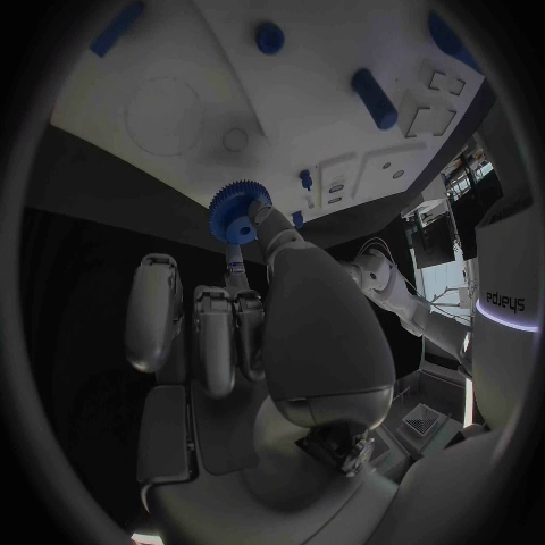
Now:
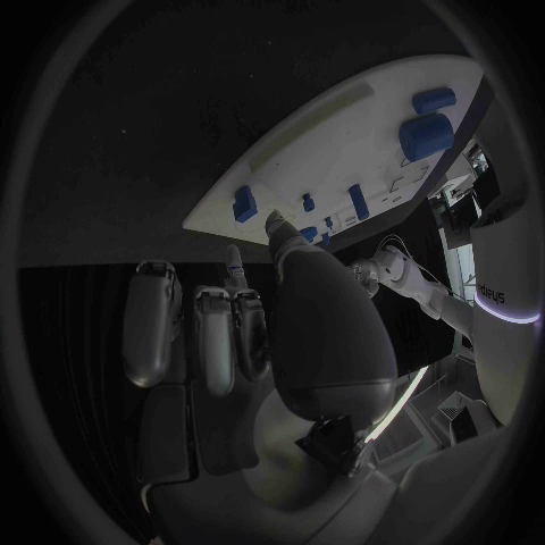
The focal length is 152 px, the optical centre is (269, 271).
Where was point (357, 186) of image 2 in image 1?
[369, 73]
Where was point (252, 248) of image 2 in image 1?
[181, 209]
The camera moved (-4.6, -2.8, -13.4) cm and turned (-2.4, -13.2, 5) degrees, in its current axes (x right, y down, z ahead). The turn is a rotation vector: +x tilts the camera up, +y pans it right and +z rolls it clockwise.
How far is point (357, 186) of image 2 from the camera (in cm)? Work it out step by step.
In image 1: (369, 73)
Lens distortion: too large to triangulate
Depth ≈ 16.8 cm
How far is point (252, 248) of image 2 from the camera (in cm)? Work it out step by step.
In image 1: (181, 209)
Lens distortion: too large to triangulate
Depth ≈ 34.2 cm
